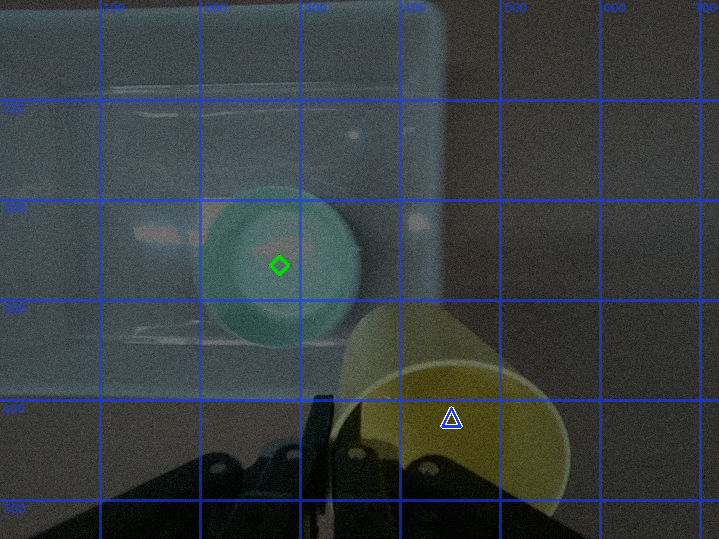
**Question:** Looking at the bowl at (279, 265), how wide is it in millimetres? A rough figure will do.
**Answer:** ~126 mm

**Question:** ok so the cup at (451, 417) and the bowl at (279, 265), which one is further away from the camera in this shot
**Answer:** the bowl

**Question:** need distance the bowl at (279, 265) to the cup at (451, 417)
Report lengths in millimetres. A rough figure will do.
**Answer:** ~208 mm

